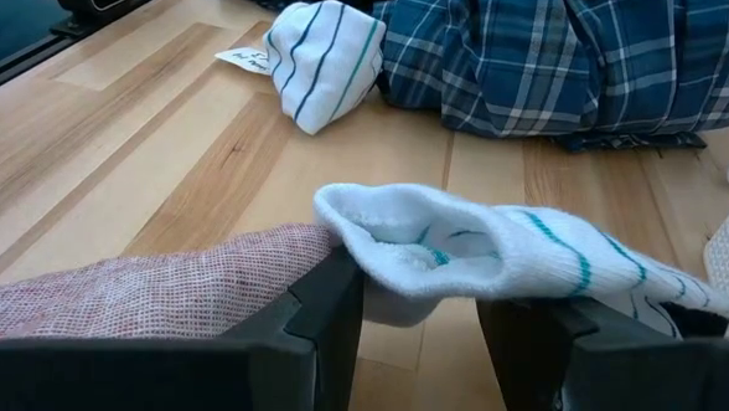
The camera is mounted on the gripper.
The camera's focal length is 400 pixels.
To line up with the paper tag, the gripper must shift left.
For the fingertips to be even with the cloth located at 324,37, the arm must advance 16 cm.
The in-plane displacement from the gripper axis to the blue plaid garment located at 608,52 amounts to 11 cm to the right and 5 cm up.
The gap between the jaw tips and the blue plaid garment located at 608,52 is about 18 cm.
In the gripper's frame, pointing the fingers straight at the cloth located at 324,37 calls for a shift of 4 cm to the left and 6 cm up.
